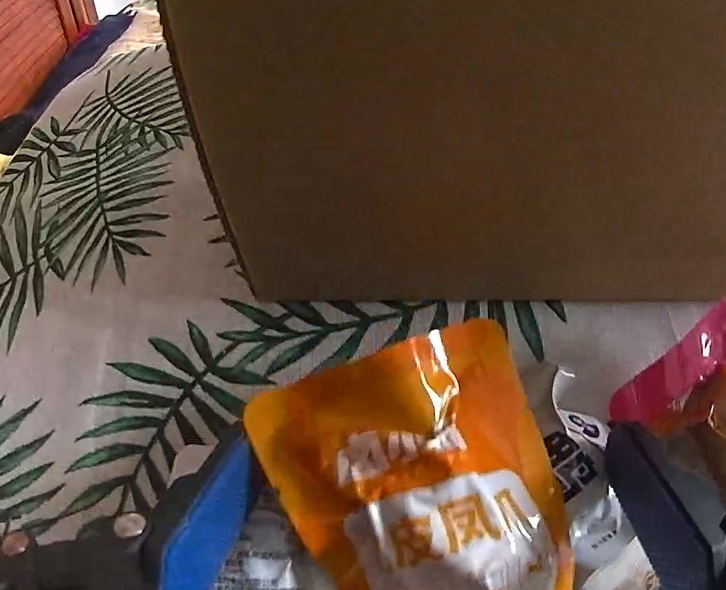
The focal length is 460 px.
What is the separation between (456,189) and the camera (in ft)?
0.339

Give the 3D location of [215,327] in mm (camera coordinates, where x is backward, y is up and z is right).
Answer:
(-149, -10, -50)

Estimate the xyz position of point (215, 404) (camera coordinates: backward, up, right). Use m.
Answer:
(-0.134, -0.033, -0.046)

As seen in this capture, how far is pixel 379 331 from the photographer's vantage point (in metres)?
0.147

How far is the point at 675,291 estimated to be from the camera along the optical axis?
0.142 meters

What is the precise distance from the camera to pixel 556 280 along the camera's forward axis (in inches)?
5.42

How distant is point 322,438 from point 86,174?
0.190m

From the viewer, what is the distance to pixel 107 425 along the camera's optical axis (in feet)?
0.428

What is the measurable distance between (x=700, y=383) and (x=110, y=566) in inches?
5.92

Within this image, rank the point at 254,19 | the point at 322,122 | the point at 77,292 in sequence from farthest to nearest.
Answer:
1. the point at 77,292
2. the point at 322,122
3. the point at 254,19

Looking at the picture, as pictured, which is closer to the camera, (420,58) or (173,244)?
(420,58)

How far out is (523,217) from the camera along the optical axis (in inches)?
4.38

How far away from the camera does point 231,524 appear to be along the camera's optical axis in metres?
0.088

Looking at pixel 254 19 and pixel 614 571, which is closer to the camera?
pixel 254 19

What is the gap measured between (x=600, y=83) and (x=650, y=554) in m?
0.097

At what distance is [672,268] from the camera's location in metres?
0.128

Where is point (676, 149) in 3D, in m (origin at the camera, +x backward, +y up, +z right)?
(-0.085, 0.034, 0.071)

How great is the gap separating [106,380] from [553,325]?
0.505 feet

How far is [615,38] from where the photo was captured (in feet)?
0.210

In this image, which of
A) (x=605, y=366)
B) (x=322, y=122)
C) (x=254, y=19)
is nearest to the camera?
(x=254, y=19)

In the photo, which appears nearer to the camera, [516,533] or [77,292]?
[516,533]

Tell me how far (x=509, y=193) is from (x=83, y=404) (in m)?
0.148

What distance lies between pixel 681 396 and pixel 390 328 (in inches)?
3.66
